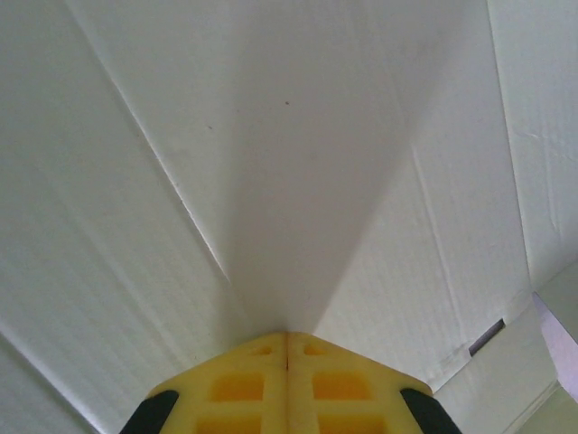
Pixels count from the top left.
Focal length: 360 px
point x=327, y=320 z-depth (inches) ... 3.8
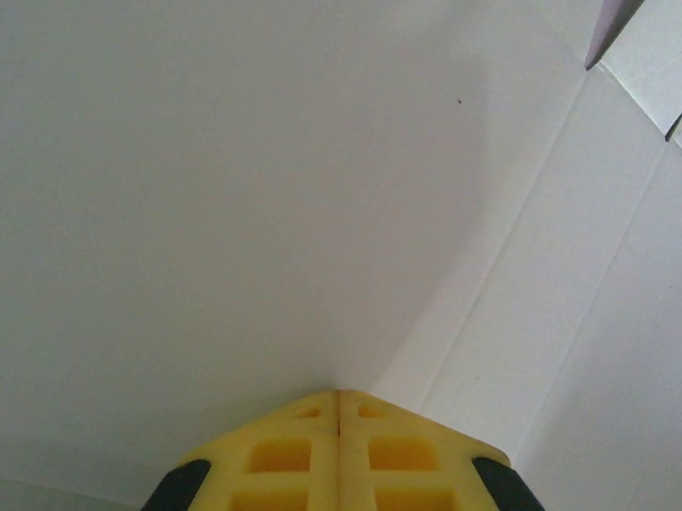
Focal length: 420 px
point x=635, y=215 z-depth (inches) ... 5.0
